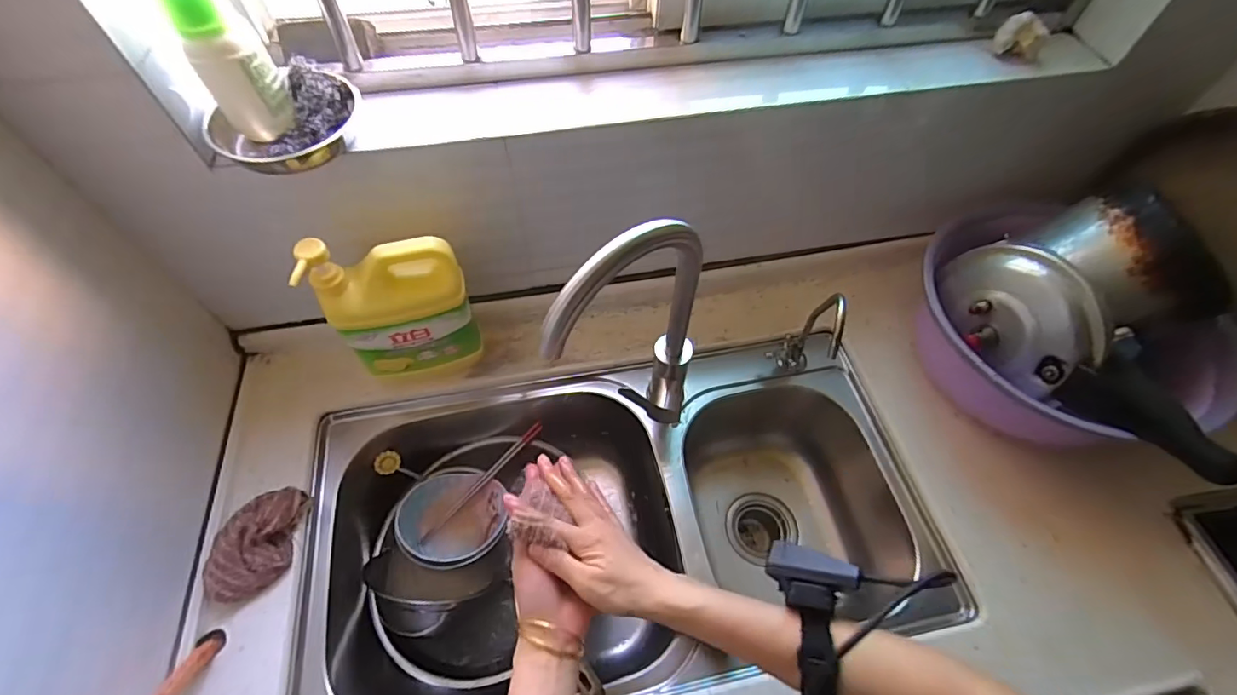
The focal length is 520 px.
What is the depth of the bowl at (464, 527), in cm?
73.2
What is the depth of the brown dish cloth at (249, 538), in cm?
56.7
